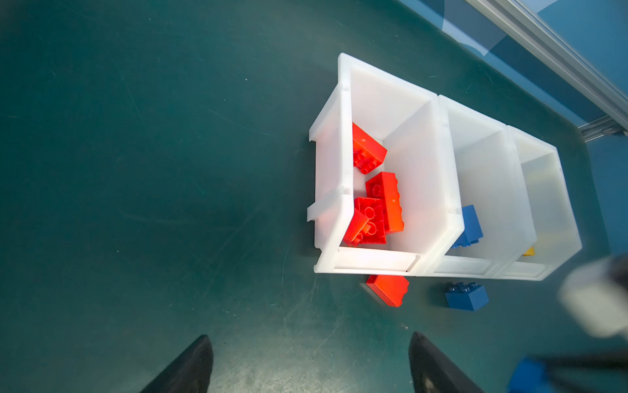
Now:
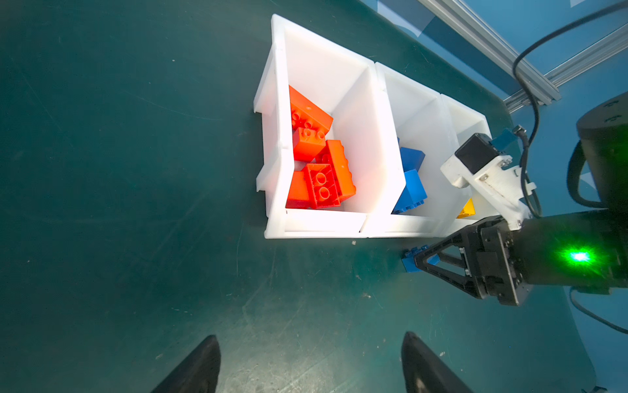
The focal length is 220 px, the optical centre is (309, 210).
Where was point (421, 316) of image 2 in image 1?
[459, 358]
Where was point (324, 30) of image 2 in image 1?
[385, 50]
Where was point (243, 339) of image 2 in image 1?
[281, 350]
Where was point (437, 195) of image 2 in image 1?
[494, 235]
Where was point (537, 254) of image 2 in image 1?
moved
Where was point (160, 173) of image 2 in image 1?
[225, 183]
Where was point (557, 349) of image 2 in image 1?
out of view
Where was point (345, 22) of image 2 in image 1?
[407, 41]
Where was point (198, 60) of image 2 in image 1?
[266, 79]
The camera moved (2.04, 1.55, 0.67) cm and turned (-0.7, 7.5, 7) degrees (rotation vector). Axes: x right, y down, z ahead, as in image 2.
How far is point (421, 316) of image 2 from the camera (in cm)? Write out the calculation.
Match in image 1: (459, 358)
Lens distortion: small, but non-square pixels can throw off triangulation
Depth ≈ 29.0 cm
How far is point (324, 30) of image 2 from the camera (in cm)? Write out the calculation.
Match in image 1: (385, 50)
Lens distortion: small, but non-square pixels can throw off triangulation
Depth ≈ 34.6 cm
